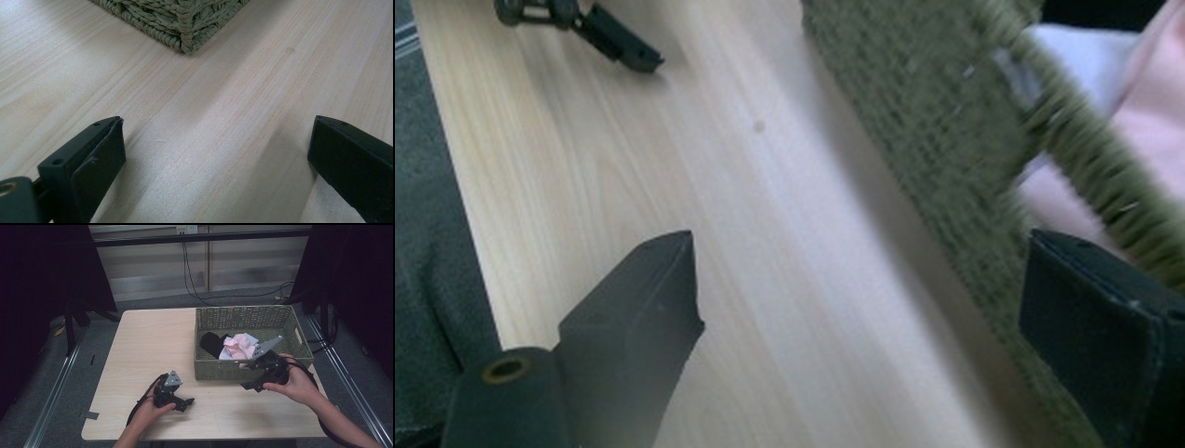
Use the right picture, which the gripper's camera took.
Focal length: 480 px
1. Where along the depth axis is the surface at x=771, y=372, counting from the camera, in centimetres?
Approximately 20.1 cm.
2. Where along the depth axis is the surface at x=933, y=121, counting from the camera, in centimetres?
Approximately 16.1 cm.
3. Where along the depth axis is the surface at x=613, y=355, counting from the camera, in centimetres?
Approximately 6.8 cm.
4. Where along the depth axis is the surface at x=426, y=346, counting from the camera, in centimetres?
Approximately 31.6 cm.
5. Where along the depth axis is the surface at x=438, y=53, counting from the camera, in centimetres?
Approximately 28.7 cm.
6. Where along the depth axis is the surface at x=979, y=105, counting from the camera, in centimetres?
Approximately 12.9 cm.
